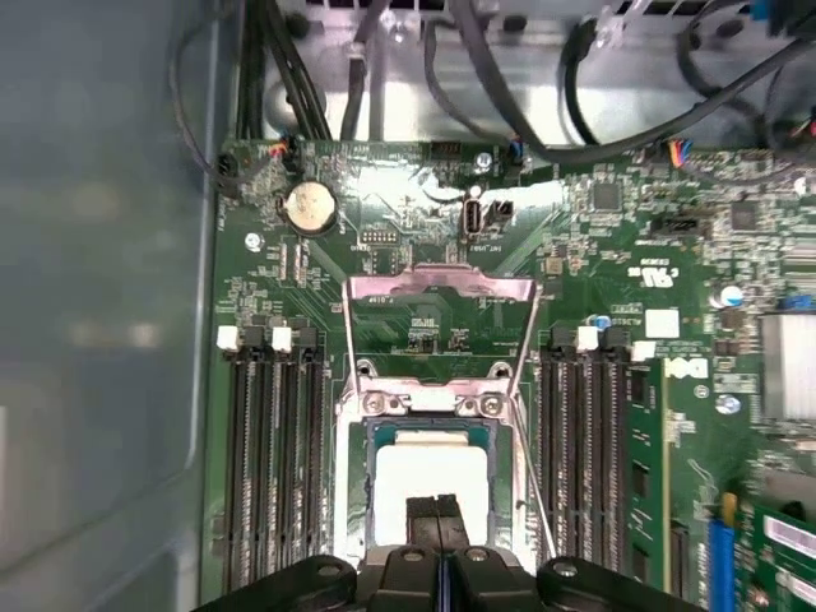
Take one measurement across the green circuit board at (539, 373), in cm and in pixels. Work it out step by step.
Actual span ≈ 22.4 cm
Endpoints: (211, 371), (760, 375)
Span in the image = √((760 - 211)² + (375 - 371)²) = 549 px
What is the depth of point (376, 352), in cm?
20.6
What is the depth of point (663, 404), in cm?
17.2
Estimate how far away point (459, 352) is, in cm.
20.6
